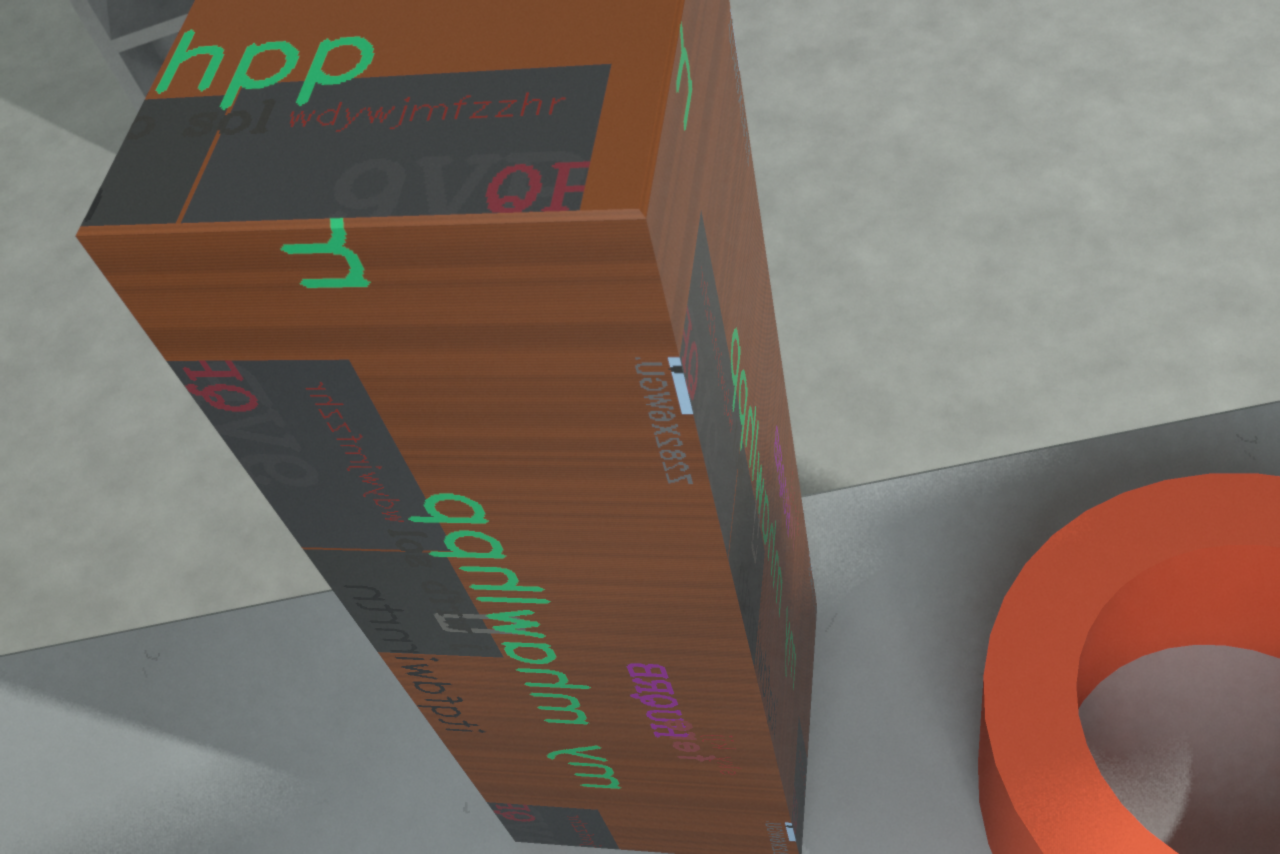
(1) how far away is the surface at (x=997, y=772) from the surface at (x=2, y=454)
Report lengths in m. Just the number.
Solution: 1.482
(2) how much deeper in the frame is the surface at (x=2, y=454) than the surface at (x=997, y=772)
Report lengths in m. Just the number.
Solution: 1.249
(3) What's the camera depth reading for the surface at (x=6, y=701), in m? Just the number.
Solution: 0.384
(4) For this image, determine the depth of the surface at (x=444, y=543). Report lengths in m. Just the number.
Solution: 0.213
(5) Which one is more in the foreground, the surface at (x=460, y=546) or the surface at (x=1083, y=827)?
Solution: surface at (x=460, y=546)
(6) Give me the depth of the surface at (x=487, y=534). Report lengths in m. Just the number.
Solution: 0.209
